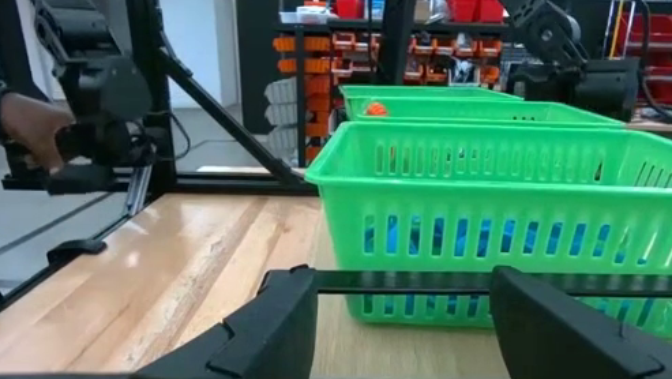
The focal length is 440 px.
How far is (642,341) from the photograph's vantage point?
2.51 inches

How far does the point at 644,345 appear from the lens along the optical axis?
0.204ft

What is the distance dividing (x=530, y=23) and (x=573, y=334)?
1.808 ft

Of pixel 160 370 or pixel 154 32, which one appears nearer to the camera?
pixel 160 370

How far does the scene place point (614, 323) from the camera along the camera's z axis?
0.070 meters

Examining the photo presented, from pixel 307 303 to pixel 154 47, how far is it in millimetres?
713

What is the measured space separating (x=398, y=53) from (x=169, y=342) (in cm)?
50.8

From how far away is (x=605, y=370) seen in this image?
0.060 meters

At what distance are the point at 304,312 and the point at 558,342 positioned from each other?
0.155ft

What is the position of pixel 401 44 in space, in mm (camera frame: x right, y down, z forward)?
(99, -217, 663)

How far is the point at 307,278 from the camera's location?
0.318 feet

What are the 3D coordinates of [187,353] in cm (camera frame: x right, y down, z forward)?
(-2.1, 2.4, 6.3)

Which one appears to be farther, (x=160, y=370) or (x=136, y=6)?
(x=136, y=6)

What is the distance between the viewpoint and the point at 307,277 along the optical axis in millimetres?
97

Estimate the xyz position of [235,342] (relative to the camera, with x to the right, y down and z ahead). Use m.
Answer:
(-0.015, 0.023, 0.066)

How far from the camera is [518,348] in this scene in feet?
0.284

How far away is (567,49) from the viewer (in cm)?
52.3

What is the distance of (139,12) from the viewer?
0.681 meters

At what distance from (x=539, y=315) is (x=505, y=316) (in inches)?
0.62

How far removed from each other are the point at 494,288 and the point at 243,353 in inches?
2.52
